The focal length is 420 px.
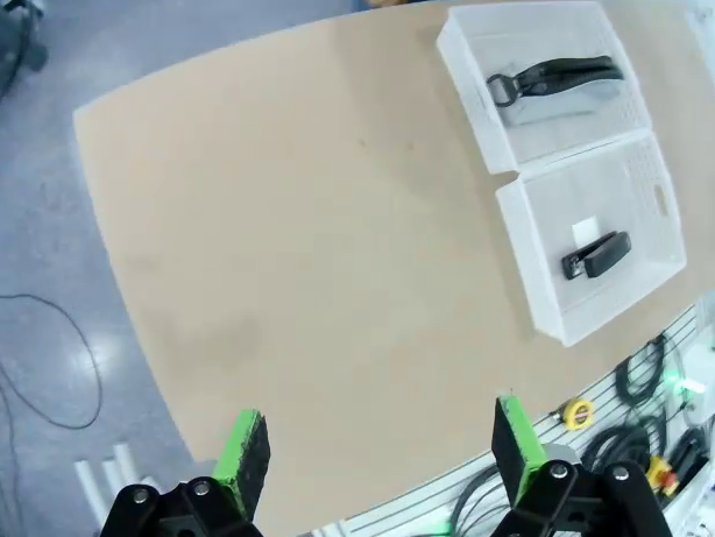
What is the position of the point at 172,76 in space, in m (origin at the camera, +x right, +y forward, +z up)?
(-0.219, 0.433, 0.232)

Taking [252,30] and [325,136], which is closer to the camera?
[325,136]

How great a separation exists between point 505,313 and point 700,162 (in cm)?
57.4

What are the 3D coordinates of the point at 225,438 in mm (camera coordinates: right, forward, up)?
(-157, 449, -199)

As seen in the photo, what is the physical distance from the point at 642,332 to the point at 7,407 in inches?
75.82

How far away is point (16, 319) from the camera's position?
1157 mm

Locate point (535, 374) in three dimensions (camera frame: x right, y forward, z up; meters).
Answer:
(0.247, 0.534, -0.145)

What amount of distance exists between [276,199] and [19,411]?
1.486 meters

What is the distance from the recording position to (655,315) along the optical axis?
23.13 inches

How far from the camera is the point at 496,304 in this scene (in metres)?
0.520

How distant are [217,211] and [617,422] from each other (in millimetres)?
877

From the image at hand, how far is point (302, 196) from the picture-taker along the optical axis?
0.468m

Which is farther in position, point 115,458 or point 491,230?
point 115,458

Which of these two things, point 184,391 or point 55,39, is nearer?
point 184,391

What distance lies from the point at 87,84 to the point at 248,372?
1410 millimetres

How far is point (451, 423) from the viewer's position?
508mm

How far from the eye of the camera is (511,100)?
1.487 ft

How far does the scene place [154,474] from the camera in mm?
1255

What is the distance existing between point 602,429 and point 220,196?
84.5cm

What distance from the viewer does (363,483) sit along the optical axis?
0.483m

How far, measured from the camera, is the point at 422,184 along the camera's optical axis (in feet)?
1.631
